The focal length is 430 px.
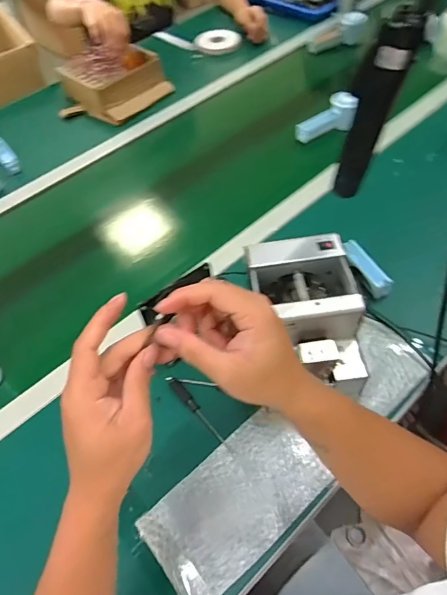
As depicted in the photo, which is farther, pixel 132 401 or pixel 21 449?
pixel 21 449

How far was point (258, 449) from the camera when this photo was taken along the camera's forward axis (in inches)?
21.71

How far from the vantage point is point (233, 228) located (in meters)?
1.235

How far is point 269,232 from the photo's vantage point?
2.630 ft

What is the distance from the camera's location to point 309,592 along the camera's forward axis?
62.5 centimetres

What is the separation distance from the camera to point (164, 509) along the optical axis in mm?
517

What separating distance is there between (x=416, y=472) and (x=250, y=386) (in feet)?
0.663

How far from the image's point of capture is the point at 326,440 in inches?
15.03

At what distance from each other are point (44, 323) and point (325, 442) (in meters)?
0.615

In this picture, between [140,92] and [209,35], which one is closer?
[140,92]

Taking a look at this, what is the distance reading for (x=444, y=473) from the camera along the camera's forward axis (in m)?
0.409

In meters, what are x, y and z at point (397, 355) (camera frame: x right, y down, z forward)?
(0.248, 0.084, 0.617)

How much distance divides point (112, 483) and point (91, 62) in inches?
42.05

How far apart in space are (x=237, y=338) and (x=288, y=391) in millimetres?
61

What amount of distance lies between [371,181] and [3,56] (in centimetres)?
98.8

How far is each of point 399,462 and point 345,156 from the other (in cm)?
31.7

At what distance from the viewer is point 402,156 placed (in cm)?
87.9

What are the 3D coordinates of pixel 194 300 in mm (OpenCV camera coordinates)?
(-22, 3, 327)

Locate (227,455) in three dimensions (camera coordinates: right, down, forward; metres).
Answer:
(0.005, 0.204, 0.552)

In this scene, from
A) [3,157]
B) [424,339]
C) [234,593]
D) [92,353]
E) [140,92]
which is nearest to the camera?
[92,353]

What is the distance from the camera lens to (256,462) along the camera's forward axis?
1.776 ft

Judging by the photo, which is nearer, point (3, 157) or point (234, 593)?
point (234, 593)

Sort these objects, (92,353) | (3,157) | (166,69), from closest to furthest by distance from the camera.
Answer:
(92,353)
(3,157)
(166,69)
